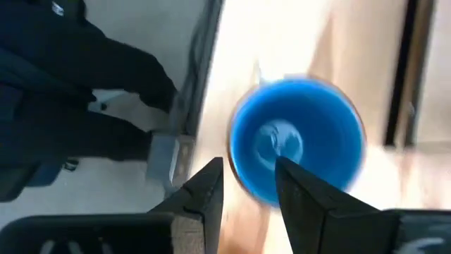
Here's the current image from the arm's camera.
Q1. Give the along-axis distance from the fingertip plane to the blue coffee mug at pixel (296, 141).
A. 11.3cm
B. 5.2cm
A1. A. 11.3cm

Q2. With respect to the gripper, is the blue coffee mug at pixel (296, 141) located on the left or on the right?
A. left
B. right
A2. B. right

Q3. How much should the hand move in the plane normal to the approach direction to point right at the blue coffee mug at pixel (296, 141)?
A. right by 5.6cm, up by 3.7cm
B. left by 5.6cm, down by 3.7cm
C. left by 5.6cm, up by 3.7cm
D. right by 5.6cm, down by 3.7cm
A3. D. right by 5.6cm, down by 3.7cm

